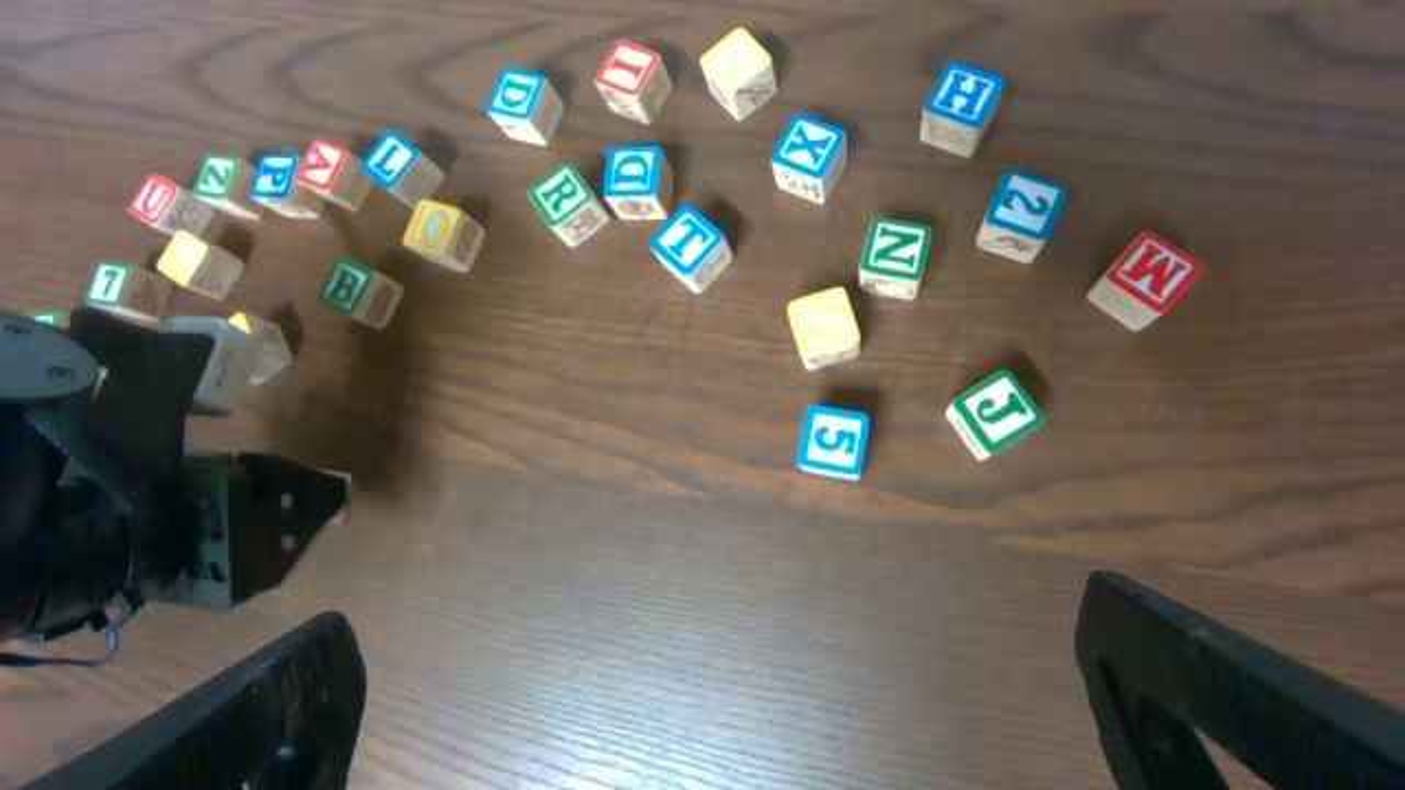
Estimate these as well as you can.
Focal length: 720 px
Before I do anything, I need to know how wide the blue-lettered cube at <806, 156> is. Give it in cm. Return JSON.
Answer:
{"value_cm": 3.6}
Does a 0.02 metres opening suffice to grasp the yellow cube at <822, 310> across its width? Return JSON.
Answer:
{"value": false}
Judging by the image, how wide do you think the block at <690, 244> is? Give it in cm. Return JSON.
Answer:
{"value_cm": 4.0}
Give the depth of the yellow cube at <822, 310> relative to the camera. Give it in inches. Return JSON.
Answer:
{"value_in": 13.8}
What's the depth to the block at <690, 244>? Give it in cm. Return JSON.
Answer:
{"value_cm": 37.4}
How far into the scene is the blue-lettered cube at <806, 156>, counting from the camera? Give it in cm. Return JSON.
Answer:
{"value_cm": 37.0}
